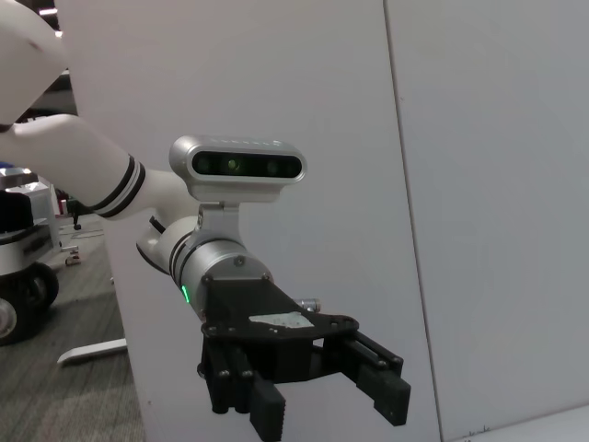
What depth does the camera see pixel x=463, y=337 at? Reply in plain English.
From the lens, pixel x=463, y=337 is about 912 mm away.
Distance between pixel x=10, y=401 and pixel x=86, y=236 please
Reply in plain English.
The segment joining pixel x=10, y=401 and pixel x=86, y=236 has a length of 3004 mm.
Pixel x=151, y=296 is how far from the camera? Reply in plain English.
The camera's distance to pixel x=151, y=296 comes out to 779 mm.
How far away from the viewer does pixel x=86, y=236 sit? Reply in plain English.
The camera is separated from pixel x=86, y=236 by 5050 mm.
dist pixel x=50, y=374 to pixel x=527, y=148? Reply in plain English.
Taking depth into account, pixel x=50, y=374 and pixel x=527, y=148 are 2234 mm apart.
